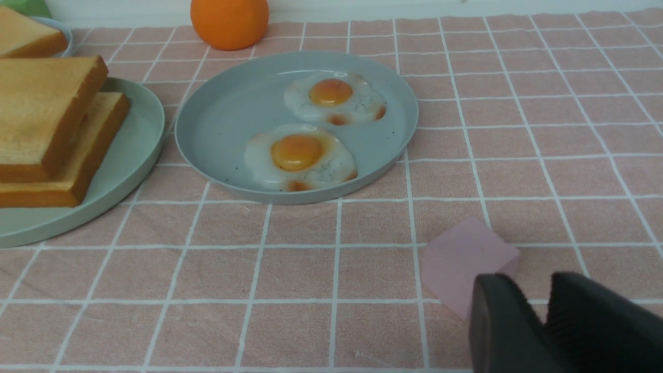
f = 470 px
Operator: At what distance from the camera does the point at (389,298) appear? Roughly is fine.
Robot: Approximately 265 mm.
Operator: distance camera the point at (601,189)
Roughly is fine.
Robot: Approximately 317 mm.
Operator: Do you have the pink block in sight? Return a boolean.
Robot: True
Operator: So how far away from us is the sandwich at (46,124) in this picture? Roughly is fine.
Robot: Approximately 326 mm.
